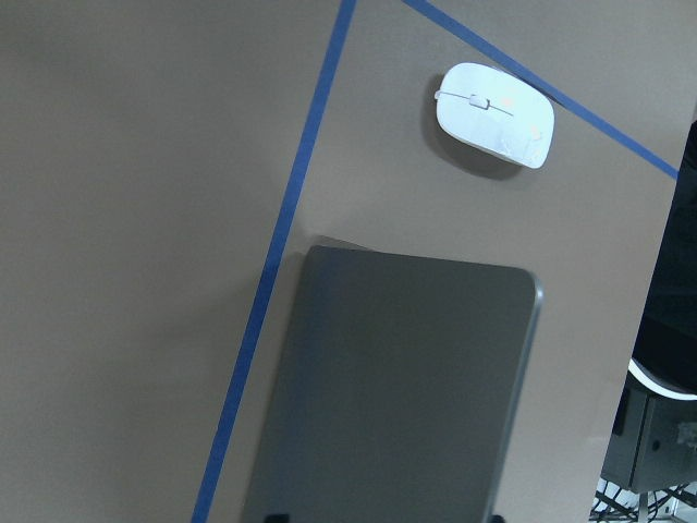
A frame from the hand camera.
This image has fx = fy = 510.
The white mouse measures 2.3 inches across.
